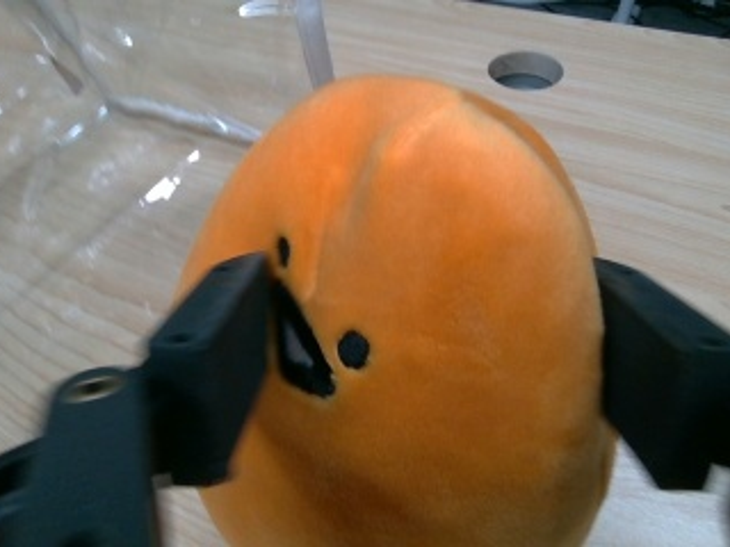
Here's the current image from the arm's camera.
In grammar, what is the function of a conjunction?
A conjunction connects words, phrases, or clauses.

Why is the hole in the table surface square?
It is not square; it is round.

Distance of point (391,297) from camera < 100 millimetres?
yes

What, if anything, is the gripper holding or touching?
An orange plush toy.

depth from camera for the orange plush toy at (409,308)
about 78 millimetres

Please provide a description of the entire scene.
A rounded, soft-looking object with a simple dark face occupies the centre of the view, between two black jaws. Behind it is a pale surface with a wood-grain pattern and a round hole. A clear, shiny plastic item is visible at the upper left.

